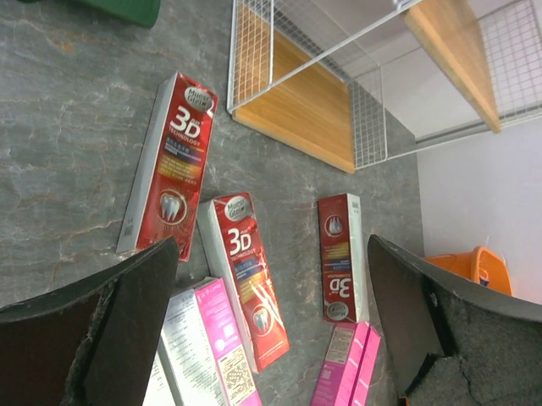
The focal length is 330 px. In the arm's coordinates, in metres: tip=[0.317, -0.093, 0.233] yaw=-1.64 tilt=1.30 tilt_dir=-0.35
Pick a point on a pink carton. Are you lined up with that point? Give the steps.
Pink carton: pixel (335, 384)
Spot straight below the gripper: (100, 277)
Offset right in the picture ≈ 0.321 m
Offset up in the picture ≈ -0.131 m
Picture right, in the arm's axes = (cos(yaw), sin(yaw)) = (cos(-1.64), sin(-1.64)) = (-0.069, -0.998)
Picture up, in the arm's axes = (-sin(yaw), cos(yaw)) = (0.998, -0.069)
Move = offset right × picture right + offset up × picture up = 0.321 × (-0.069, -0.998) + (-0.131) × (0.998, -0.069) = (-0.153, -0.311) m
Target = tip + move = (0.317, -0.093) + (-0.153, -0.311) = (0.164, -0.404) m
Length of the move = √((-0.153)² + (-0.311)²) = 0.347 m
Lined up (within 0.02 m)? 0.347 ≥ 0.02, so no
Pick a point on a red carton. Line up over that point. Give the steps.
Red carton: pixel (341, 237)
Spot straight below the gripper: (100, 277)
Offset right in the picture ≈ 0.324 m
Offset up in the picture ≈ 0.077 m
Picture right, in the arm's axes = (cos(yaw), sin(yaw)) = (cos(-1.64), sin(-1.64)) = (-0.069, -0.998)
Picture up, in the arm's axes = (-sin(yaw), cos(yaw)) = (0.998, -0.069)
Move = offset right × picture right + offset up × picture up = 0.324 × (-0.069, -0.998) + 0.077 × (0.998, -0.069) = (0.054, -0.329) m
Target = tip + move = (0.317, -0.093) + (0.054, -0.329) = (0.371, -0.422) m
Length of the move = √(0.054² + (-0.329)²) = 0.333 m
Already lined up (within 0.02 m)? 0.333 ≥ 0.02, so no
